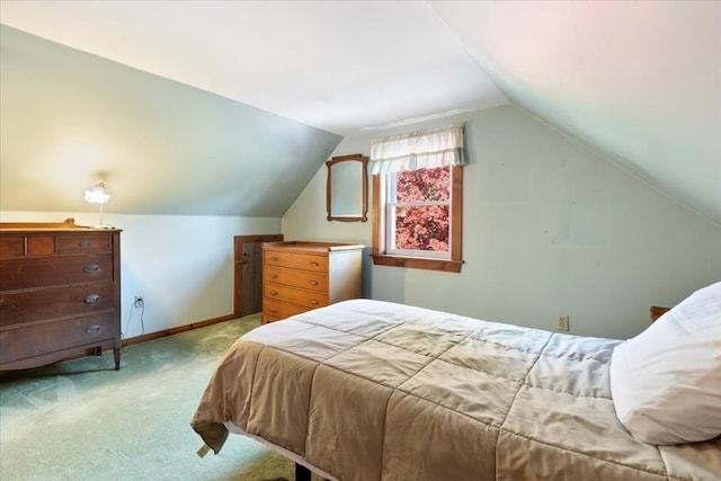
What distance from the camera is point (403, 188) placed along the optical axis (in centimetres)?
364

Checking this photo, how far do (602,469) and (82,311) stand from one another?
3211 millimetres

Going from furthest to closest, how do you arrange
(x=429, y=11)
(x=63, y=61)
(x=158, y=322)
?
1. (x=158, y=322)
2. (x=63, y=61)
3. (x=429, y=11)

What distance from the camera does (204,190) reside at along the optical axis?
3.58 m

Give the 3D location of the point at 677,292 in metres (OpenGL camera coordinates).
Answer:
(2.14, -0.35, -2.31)

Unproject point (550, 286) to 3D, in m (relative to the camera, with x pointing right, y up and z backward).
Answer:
(1.53, -0.37, -2.77)

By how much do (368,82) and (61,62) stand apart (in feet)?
6.10

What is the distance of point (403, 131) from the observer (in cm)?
348

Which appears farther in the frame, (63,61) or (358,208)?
(358,208)

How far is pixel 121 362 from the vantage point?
9.54 feet

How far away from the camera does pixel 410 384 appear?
1166mm

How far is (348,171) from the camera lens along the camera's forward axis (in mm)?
3969

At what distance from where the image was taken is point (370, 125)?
3.56 metres

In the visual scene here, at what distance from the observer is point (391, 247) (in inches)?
147

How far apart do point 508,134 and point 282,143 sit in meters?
2.16

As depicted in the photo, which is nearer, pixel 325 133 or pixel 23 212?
pixel 23 212

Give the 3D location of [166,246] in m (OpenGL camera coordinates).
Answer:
(-2.06, -0.06, -3.63)

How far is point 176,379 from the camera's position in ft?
8.59

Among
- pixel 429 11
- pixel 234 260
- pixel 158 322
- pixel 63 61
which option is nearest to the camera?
pixel 429 11

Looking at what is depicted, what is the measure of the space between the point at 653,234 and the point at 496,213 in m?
1.07

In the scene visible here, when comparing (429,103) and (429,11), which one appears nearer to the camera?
(429,11)

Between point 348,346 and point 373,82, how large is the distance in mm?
1858

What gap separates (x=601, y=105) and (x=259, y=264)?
399 cm
